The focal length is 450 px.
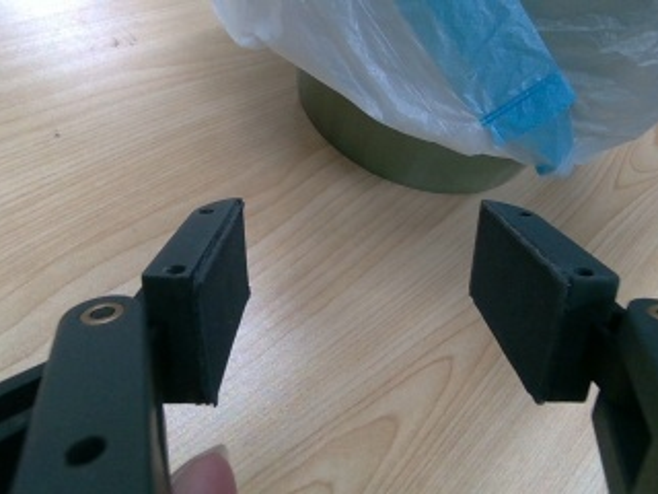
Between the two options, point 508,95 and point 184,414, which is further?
point 184,414

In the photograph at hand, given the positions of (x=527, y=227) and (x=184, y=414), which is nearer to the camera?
(x=527, y=227)

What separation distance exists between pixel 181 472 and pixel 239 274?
9.1 cm

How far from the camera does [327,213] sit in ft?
0.752

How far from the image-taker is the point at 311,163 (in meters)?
0.245

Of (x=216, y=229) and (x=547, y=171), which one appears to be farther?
(x=547, y=171)

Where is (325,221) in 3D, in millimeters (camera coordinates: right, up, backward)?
(-1, 13, -226)

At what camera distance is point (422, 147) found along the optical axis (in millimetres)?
221

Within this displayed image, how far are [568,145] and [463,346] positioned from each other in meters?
0.097

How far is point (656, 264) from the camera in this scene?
25.5cm

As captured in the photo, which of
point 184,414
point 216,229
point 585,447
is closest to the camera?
point 216,229

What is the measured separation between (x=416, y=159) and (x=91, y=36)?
206mm

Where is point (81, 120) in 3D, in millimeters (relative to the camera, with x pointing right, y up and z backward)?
(-128, 66, -230)

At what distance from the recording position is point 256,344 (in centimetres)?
18.7

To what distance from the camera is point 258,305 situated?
0.196 metres

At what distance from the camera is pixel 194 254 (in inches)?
3.29

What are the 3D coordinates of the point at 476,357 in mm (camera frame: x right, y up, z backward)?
(67, -50, -202)

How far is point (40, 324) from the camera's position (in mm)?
175

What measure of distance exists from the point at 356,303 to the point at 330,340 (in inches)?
0.88

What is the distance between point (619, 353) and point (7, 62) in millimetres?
304

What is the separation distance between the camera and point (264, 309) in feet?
0.641

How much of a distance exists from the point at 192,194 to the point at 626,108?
188mm

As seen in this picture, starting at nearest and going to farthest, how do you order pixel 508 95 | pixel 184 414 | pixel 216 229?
pixel 216 229 < pixel 508 95 < pixel 184 414
